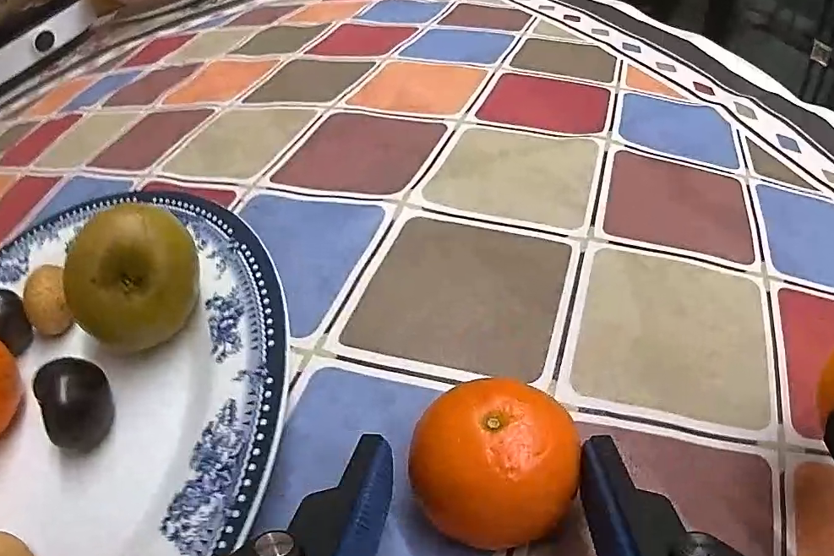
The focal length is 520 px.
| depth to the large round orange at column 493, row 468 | 102 mm. |
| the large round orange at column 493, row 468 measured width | 37 mm. |
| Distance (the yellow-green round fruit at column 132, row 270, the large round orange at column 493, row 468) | 119 mm. |
